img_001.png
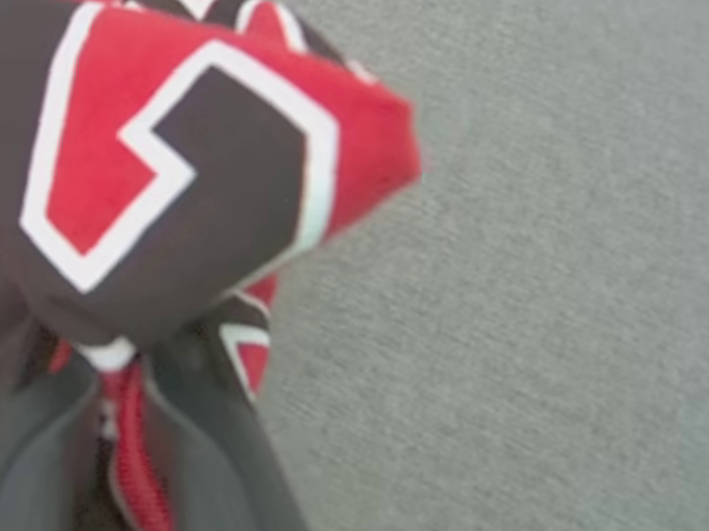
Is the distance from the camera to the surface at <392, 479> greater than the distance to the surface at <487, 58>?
no
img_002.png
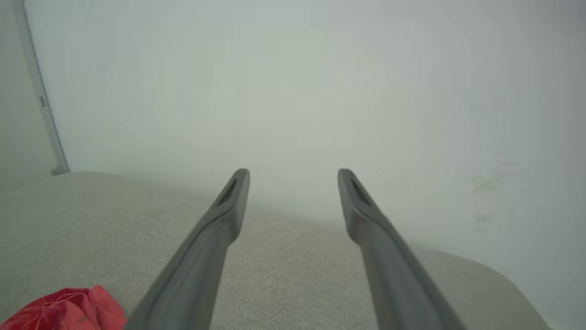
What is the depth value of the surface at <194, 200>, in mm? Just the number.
518
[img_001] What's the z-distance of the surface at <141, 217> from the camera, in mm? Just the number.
77
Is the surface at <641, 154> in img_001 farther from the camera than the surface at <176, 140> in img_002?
no
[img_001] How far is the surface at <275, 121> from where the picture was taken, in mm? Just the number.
80
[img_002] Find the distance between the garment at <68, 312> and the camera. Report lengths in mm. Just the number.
194
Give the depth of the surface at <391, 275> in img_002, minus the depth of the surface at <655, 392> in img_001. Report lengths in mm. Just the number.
-207
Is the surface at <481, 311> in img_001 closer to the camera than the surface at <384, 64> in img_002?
yes
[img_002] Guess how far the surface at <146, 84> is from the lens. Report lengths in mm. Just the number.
672
